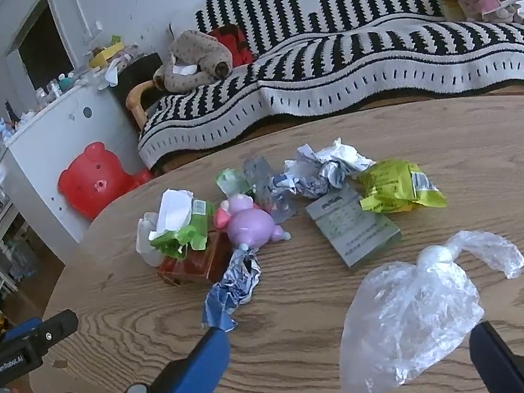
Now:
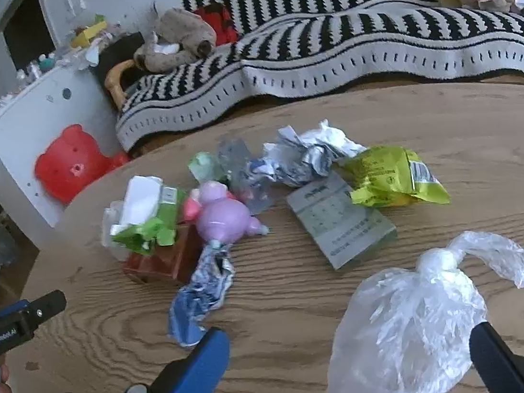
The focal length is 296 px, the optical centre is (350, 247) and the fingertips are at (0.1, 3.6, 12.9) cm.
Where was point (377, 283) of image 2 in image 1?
[381, 273]
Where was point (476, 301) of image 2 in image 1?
[469, 288]
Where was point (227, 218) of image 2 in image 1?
[254, 225]
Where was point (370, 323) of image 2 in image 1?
[373, 303]
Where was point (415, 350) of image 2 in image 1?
[411, 325]
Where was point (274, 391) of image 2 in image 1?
[295, 371]
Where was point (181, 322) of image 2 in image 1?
[214, 313]
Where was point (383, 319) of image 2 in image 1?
[384, 301]
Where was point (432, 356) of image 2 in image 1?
[426, 330]
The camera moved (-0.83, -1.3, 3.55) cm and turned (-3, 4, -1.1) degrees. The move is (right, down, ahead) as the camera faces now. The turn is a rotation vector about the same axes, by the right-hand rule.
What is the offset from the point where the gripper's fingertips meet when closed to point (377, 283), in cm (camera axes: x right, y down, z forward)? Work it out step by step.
In image 1: (381, 273)
Lens distortion: small
Corrected for the turn = (381, 273) rotated by (3, -4, 1.1) degrees = (360, 258)
Shift in y = 258 - 283 = -25 px
Pixels from centre = 258 - 247 = 11 px
Depth = (focal length * move down - pixels from centre * move ahead) / shift = (296 * (-1.3) - 11 * 3.55) / (-25) = (-384.8 - 39.05) / (-25) = -423.85 / (-25) = 17.0 cm
Right of the camera = (x - centre x) * depth / focal length = (377 - 350) * 17.0 / 296 = 1.6 cm
Down from the camera = (y - centre y) * depth / focal length = (283 - 247) * 17.0 / 296 = 2.1 cm
From the fingertips = (right, down, depth) - fingertips = (1.6, 2.1, 17.0) - (0.1, 3.6, 12.9) = (1.5, -1.5, 4.1) cm
Between the fingers? no
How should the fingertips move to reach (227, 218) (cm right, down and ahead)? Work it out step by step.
In image 1: (254, 225)
Lens distortion: too large to triangulate
Depth: about 23.5 cm
Right of the camera: about -10.4 cm
Down from the camera: about -2.5 cm
From the fingertips = (right, down, depth) - fingertips = (-10.4, -2.5, 23.5) - (0.1, 3.6, 12.9) = (-10.5, -6.1, 10.6) cm
Between the fingers? no
